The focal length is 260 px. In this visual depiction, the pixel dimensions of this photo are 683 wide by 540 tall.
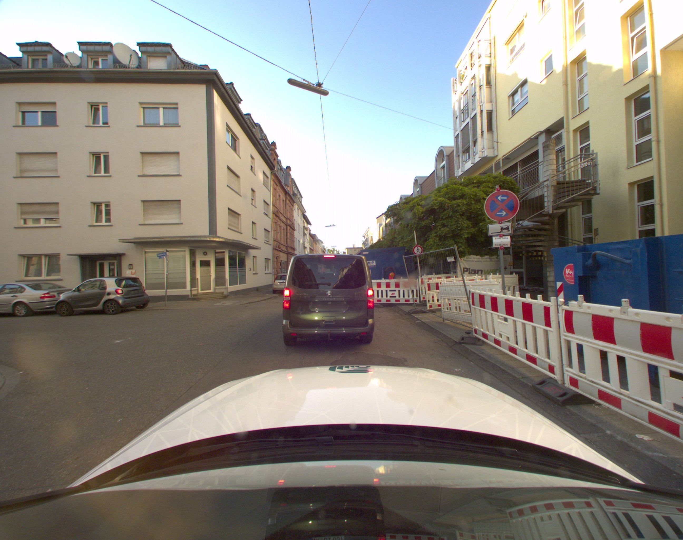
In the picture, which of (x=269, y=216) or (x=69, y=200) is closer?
(x=69, y=200)

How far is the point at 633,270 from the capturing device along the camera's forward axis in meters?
3.13

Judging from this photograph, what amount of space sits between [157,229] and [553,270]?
17454 mm

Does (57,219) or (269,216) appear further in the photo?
(269,216)

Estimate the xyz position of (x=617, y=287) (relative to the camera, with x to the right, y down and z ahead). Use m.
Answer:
(3.76, 0.25, 3.54)

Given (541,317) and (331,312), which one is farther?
(331,312)

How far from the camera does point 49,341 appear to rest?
20.6 feet

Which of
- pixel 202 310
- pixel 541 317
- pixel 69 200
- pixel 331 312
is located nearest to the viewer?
pixel 541 317

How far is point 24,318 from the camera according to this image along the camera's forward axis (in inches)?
400

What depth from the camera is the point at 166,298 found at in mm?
12469

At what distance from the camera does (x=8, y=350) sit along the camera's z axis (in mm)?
5816

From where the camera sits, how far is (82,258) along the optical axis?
46.0 ft

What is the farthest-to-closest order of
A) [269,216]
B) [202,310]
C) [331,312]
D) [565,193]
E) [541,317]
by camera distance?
[269,216]
[202,310]
[565,193]
[331,312]
[541,317]

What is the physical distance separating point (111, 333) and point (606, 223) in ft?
54.0

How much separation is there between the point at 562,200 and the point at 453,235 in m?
3.33

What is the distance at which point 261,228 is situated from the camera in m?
23.2

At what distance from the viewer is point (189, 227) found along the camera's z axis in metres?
14.4

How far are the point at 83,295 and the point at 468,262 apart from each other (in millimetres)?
15721

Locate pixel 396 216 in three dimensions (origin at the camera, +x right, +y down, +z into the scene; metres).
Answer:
(2.47, -2.49, 12.44)

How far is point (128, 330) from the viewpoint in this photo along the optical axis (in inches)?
287

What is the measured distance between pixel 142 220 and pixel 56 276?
5651 mm

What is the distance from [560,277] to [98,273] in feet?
67.3

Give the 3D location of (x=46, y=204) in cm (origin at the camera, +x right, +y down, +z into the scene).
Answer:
(-1668, -350, 1422)
